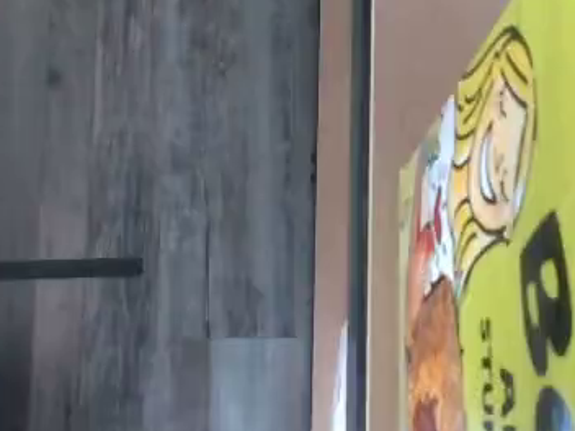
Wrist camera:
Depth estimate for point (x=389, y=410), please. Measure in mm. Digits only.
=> 256
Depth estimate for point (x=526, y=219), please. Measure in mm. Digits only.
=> 144
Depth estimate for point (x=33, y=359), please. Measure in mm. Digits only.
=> 975
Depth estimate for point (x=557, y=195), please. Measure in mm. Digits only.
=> 130
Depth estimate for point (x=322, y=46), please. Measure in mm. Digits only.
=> 974
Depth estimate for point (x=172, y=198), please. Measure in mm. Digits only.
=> 1009
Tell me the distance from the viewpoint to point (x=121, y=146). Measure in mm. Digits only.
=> 1021
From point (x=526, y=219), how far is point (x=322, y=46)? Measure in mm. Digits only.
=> 847
